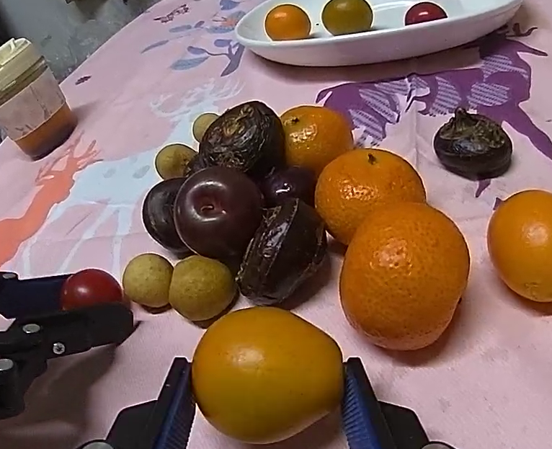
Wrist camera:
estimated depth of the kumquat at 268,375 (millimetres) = 102
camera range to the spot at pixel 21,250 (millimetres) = 284
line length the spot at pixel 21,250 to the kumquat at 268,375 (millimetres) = 258
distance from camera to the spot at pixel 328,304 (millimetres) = 162
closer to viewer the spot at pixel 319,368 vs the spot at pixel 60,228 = spot at pixel 319,368
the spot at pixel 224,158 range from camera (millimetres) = 200
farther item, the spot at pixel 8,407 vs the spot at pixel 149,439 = spot at pixel 8,407
